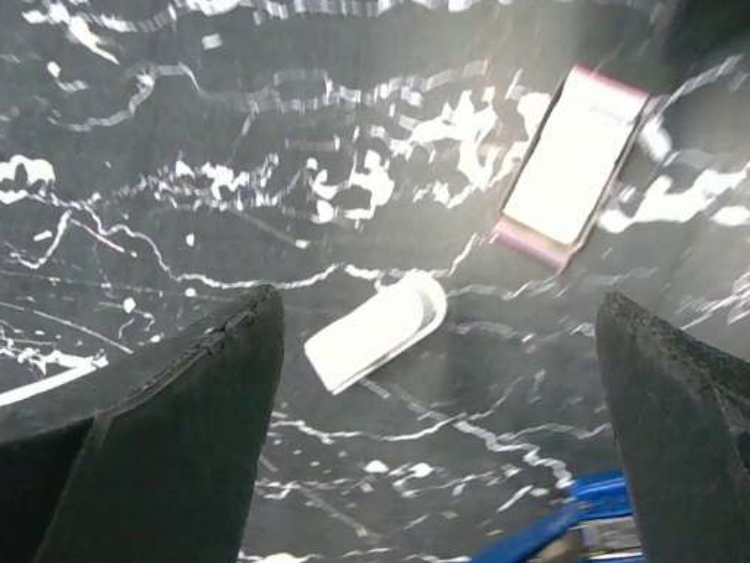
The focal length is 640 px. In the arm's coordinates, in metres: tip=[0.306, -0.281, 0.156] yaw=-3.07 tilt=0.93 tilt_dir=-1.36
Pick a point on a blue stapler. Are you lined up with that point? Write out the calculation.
Blue stapler: pixel (582, 538)
Going straight down, the gripper lands at: (500, 277)
Offset right in the image ≈ 0.036 m
Offset up in the image ≈ -0.104 m
Image right, in the arm's axes = (cos(yaw), sin(yaw)) = (cos(-3.07), sin(-3.07)) = (-0.997, -0.072)
Image up, in the arm's axes = (-sin(yaw), cos(yaw)) = (0.072, -0.997)
Move = offset right * image right + offset up * image up = 0.036 * (-0.997, -0.072) + (-0.104) * (0.072, -0.997) = (-0.043, 0.101) m
Goal = tip + move = (0.306, -0.281) + (-0.043, 0.101) = (0.263, -0.180) m
Length of the move = sqrt((-0.043)^2 + 0.101^2) = 0.110 m
Lined up (within 0.02 m)? 0.110 >= 0.02, so no
